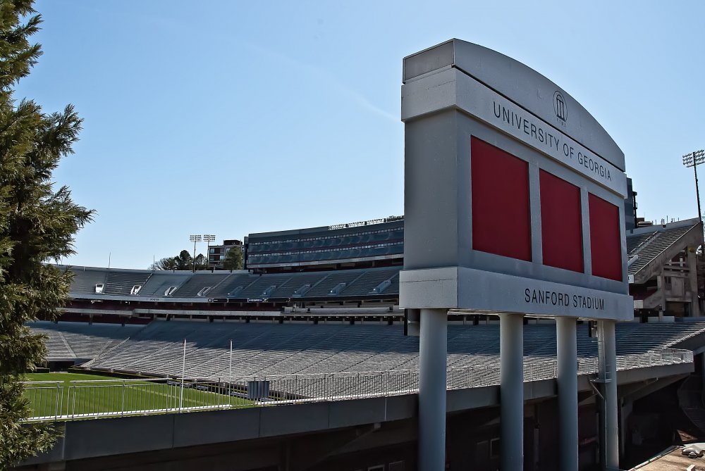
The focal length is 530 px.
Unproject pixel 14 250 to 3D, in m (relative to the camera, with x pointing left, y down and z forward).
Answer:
(3.89, 0.18, 6.05)

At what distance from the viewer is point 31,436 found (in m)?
6.03

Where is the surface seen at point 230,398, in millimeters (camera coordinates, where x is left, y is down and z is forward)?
(2606, 3485, 11211)

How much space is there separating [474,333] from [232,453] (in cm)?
2210

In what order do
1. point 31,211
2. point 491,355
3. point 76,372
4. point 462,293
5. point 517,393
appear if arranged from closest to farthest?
point 31,211 → point 462,293 → point 517,393 → point 491,355 → point 76,372

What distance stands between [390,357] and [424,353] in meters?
17.6

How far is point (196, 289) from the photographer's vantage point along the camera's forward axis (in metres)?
55.0

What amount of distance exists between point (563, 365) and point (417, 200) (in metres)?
8.24

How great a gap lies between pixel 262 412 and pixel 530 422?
12.4 meters

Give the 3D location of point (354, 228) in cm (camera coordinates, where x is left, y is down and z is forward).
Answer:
(-25, -72, 5388)

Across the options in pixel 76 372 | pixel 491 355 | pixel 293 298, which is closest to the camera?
pixel 491 355

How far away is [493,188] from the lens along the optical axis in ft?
41.1

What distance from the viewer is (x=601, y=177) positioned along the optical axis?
17172 mm

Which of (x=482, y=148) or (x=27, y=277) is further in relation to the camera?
(x=482, y=148)

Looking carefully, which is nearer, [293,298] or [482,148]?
[482,148]

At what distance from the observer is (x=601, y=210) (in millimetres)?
17266

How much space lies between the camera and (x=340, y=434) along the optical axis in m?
11.9

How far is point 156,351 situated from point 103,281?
19.9 m

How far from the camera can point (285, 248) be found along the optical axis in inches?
2256

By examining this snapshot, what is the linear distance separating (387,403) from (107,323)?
4671 cm

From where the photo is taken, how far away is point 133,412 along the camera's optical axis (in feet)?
29.5

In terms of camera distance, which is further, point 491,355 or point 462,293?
point 491,355

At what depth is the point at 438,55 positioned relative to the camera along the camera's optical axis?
11.9m
